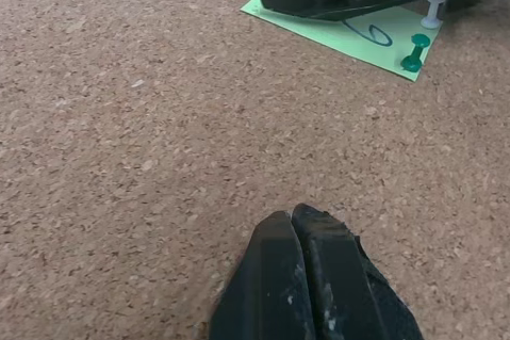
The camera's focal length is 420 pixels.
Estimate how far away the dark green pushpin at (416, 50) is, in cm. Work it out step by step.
Physical size ≈ 1.4 cm
Endpoints: (408, 70), (424, 34)
Apparent size = √((424 - 408)² + (70 - 34)²) = 39 px
Distance from the camera = focal length · physical size / apparent size = 420 · 1.4 / 39 = 15.1 cm
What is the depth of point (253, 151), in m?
0.123
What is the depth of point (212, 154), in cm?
12.1
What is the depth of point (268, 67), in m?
0.150
